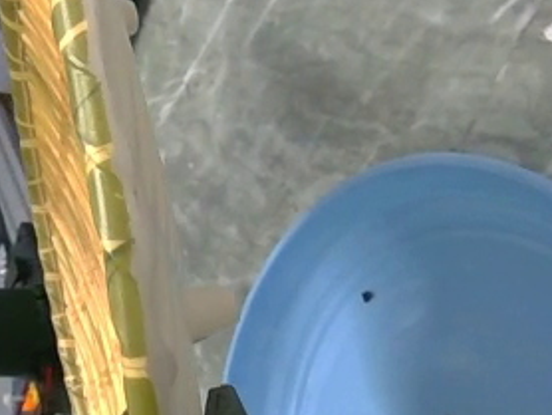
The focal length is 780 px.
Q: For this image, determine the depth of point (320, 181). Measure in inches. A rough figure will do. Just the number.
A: 12
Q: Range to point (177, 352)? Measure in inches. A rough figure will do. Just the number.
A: 4
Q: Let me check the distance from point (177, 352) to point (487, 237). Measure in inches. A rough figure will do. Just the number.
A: 6
